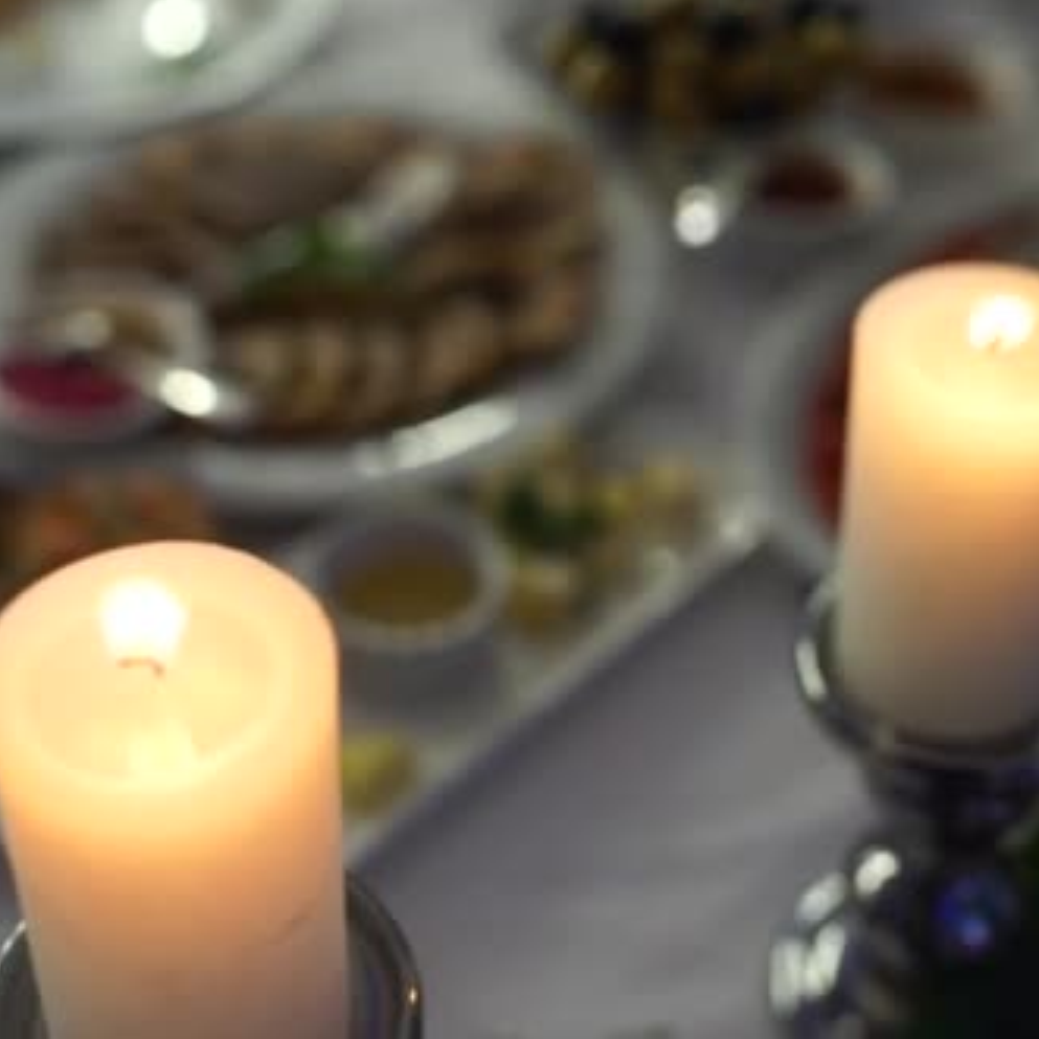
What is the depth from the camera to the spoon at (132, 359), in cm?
112.0
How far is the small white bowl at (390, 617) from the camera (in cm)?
98.6
